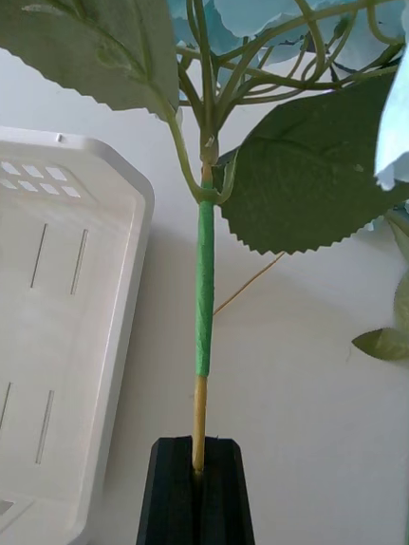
**Question:** How far away from the viewer does the surface at (128, 241) sit?
1. 38.1cm
2. 63.1cm
**Answer:** 1. 38.1cm

**Question:** What's the distance from my viewpoint to the surface at (80, 455)?
1. 38.0cm
2. 20.3cm
**Answer:** 1. 38.0cm

**Question:** How far away does the surface at (46, 194) sit from the point where this was shot?
1. 68.1cm
2. 189.8cm
3. 40.8cm
4. 113.7cm
**Answer:** 3. 40.8cm

**Question:** What's the depth to the surface at (17, 453)?
1. 81.8cm
2. 38.3cm
**Answer:** 2. 38.3cm

**Question:** From the viewpoint of this shot, is the surface at (109, 516) under 60cm away?
1. No
2. Yes
**Answer:** 2. Yes

**Question:** Camera distance of the surface at (233, 432)?
1. 38.7cm
2. 378.5cm
3. 82.8cm
4. 177.0cm
**Answer:** 1. 38.7cm

**Question:** distance camera the surface at (85, 363)
1. 39.4cm
2. 80.4cm
**Answer:** 1. 39.4cm

**Question:** What's the distance between the surface at (85, 363) and the surface at (17, 453)?
1. 52.8cm
2. 11.4cm
3. 113.5cm
4. 24.5cm
**Answer:** 2. 11.4cm

